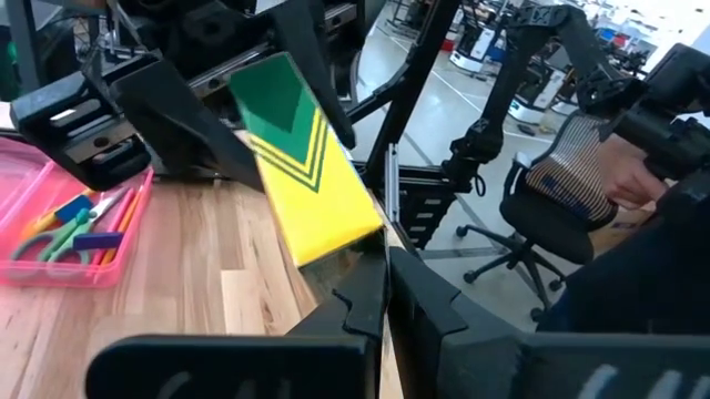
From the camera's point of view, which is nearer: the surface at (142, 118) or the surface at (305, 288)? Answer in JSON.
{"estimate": "surface at (142, 118)"}
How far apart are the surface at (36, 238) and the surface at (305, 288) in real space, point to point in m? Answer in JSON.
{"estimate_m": 0.33}
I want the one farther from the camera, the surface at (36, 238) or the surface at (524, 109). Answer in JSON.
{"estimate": "surface at (524, 109)"}
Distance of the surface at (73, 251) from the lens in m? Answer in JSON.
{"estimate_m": 0.42}
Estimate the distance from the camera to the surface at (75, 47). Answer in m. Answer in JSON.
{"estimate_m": 1.89}
